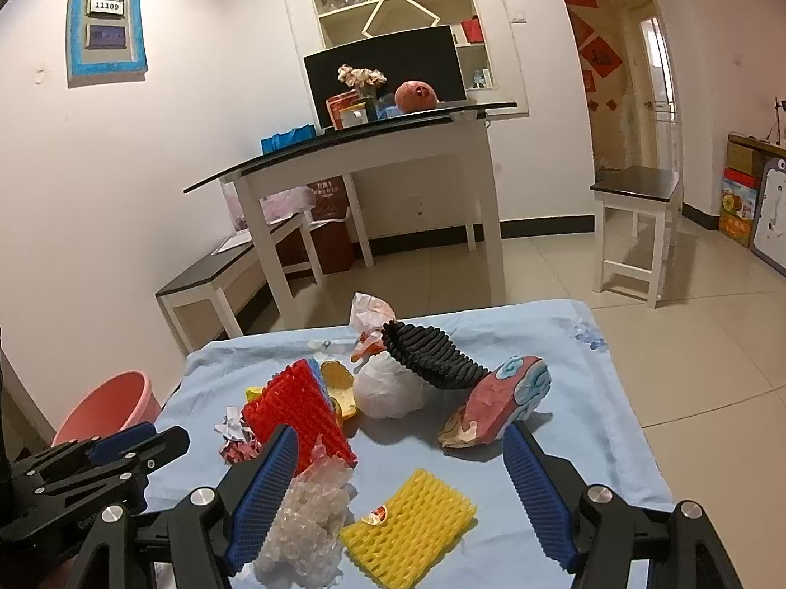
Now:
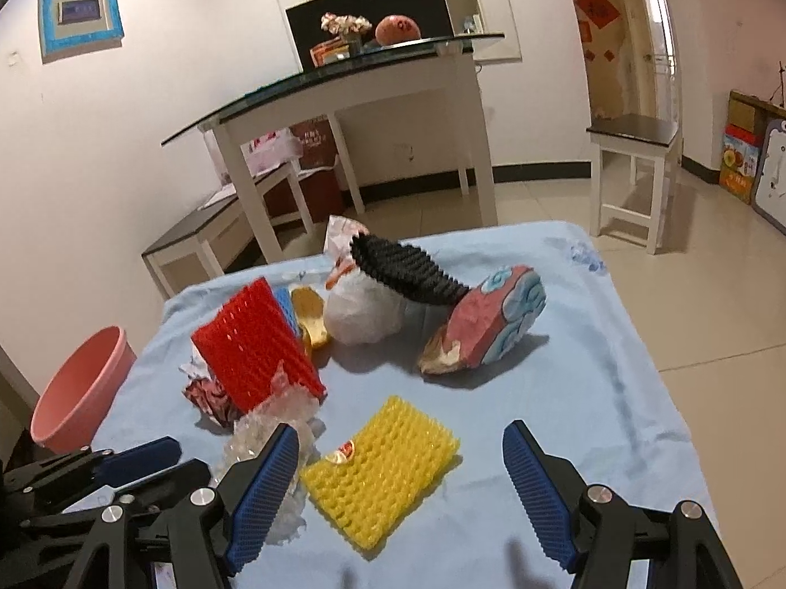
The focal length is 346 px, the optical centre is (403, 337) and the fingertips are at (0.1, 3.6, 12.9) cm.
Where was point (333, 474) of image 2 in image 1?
[369, 533]
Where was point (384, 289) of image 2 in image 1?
[411, 373]
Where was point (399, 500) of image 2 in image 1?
[426, 555]
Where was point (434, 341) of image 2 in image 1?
[454, 420]
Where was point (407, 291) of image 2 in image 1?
[433, 379]
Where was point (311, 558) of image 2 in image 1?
out of view
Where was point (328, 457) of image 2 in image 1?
[364, 520]
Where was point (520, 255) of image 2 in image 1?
[529, 336]
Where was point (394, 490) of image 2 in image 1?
[422, 547]
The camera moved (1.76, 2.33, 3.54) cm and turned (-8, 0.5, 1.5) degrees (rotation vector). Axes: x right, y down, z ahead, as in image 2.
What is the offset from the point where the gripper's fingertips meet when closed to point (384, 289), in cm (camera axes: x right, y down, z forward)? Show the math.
In image 1: (411, 373)
Lens distortion: small
Corrected for the turn = (411, 373) rotated by (8, -0.5, -1.5) degrees = (408, 324)
Shift in y = 324 - 289 = 35 px
Pixels from centre = 324 - 337 = -13 px
Depth = (focal length · move down - pixels from centre · move ahead) / shift = (346 · 2.33 - (-13) · 3.54) / 35 = (806.18 - (-46.02)) / 35 = 852.2 / 35 = 24.3 cm
Right of the camera = (x - centre x) · depth / focal length = (384 - 403) · 24.3 / 346 = -1.3 cm
Down from the camera = (y - centre y) · depth / focal length = (289 - 337) · 24.3 / 346 = -3.4 cm
Offset = (right, down, depth) - fingertips = (-1.3, -3.4, 24.3) - (0.1, 3.6, 12.9) = (-1.4, -7.0, 11.4) cm
Between the fingers? no
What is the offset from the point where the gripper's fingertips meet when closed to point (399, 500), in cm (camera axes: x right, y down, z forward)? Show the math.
In image 1: (426, 555)
Lens distortion: too large to triangulate
Estimated depth ≈ 15.8 cm
Right of the camera ≈ -0.2 cm
Down from the camera ≈ 8.1 cm
Offset = (right, down, depth) - fingertips = (-0.2, 8.1, 15.8) - (0.1, 3.6, 12.9) = (-0.3, 4.5, 2.9) cm
Between the fingers? no
